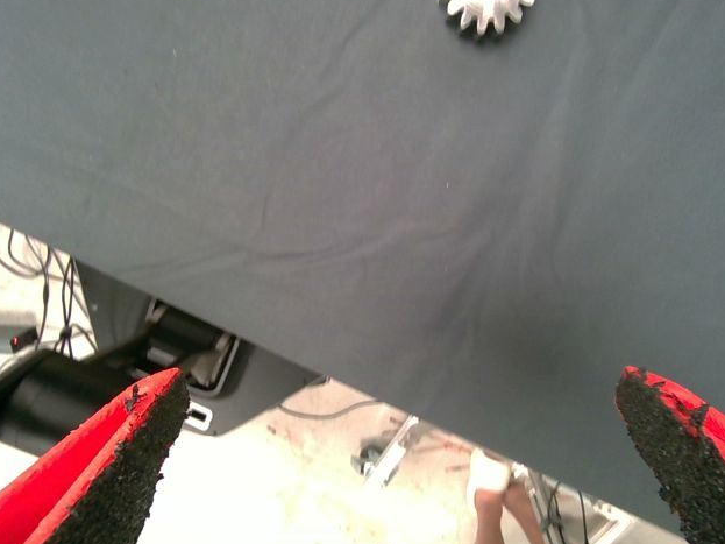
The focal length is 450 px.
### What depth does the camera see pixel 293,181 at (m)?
It's about 0.295 m away.

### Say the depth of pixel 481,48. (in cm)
Approximately 26.7 cm.

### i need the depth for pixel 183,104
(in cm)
Depth: 28.4 cm.

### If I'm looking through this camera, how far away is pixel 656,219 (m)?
It's about 0.289 m away.

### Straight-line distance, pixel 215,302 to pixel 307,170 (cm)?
Just about 11.6 cm.

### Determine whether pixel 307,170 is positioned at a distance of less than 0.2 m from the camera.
no

